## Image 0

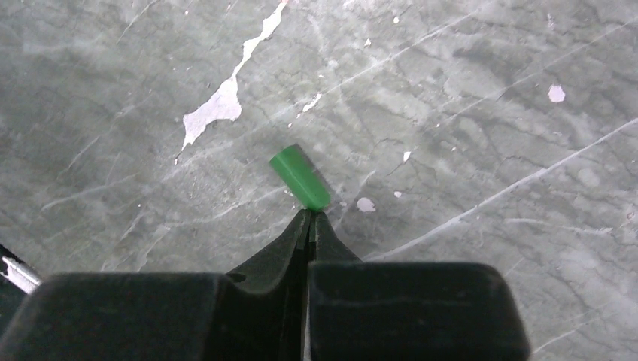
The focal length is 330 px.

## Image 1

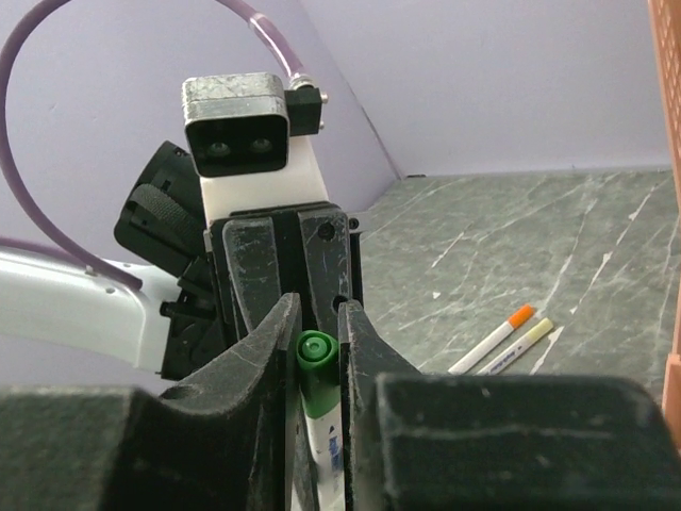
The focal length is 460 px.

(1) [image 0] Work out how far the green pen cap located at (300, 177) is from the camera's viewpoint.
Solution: 14.4 cm.
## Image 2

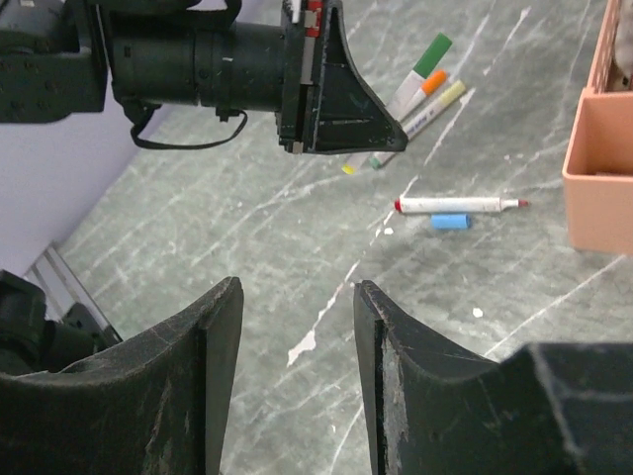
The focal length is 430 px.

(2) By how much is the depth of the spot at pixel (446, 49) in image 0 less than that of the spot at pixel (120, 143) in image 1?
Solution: 56.1 cm.
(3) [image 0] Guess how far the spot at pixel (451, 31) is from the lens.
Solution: 13.9 cm.
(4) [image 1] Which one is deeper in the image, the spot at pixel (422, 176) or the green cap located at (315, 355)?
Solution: The spot at pixel (422, 176).
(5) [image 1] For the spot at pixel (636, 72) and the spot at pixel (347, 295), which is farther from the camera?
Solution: The spot at pixel (636, 72).
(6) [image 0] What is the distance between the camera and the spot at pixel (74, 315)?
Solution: 3.2 cm.
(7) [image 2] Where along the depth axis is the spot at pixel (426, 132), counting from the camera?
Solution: 43.6 cm.
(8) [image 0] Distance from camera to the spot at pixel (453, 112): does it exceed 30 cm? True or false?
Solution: False.
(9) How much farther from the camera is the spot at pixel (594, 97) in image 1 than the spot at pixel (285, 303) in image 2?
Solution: 19.3 cm.
